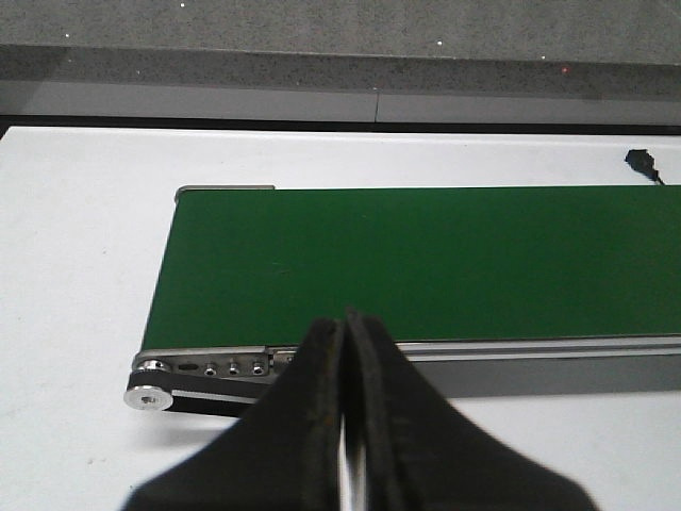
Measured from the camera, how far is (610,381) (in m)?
0.400

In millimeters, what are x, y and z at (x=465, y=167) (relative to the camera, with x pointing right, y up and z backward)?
(136, 73, -578)

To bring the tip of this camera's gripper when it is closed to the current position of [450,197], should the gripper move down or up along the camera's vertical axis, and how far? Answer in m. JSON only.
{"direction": "up", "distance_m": 0.063}

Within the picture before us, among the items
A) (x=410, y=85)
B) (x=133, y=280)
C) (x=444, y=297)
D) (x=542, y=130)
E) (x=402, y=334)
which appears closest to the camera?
(x=402, y=334)

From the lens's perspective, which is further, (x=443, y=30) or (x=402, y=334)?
(x=443, y=30)

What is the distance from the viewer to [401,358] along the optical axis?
9.1cm

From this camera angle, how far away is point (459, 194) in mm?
438

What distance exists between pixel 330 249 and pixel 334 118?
0.265m

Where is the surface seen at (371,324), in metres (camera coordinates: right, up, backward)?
(0.006, -0.018, -0.106)

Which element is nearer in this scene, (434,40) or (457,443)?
(457,443)

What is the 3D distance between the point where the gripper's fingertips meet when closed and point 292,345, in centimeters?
21.6

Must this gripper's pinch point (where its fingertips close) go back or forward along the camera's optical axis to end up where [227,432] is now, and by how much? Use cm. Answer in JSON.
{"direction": "back", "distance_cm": 4.8}

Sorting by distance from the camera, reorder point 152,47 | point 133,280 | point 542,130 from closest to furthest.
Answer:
1. point 133,280
2. point 152,47
3. point 542,130

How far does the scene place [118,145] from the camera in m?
0.577

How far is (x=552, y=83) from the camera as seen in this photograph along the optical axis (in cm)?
58.1

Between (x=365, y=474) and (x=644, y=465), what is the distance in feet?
1.173

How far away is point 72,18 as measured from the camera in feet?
1.884

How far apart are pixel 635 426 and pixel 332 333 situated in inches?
14.35

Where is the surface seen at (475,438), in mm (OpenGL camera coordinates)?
(17, -26, -66)

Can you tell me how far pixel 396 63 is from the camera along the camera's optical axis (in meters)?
0.556

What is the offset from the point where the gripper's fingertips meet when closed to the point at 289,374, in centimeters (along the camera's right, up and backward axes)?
(-0.8, 1.0, 3.2)

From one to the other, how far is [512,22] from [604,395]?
17.05 inches

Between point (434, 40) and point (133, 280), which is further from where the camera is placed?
point (434, 40)

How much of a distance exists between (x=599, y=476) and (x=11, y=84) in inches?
25.51

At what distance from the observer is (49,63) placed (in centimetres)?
54.5

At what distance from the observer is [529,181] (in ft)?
1.859

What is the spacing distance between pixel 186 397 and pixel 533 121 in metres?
0.496
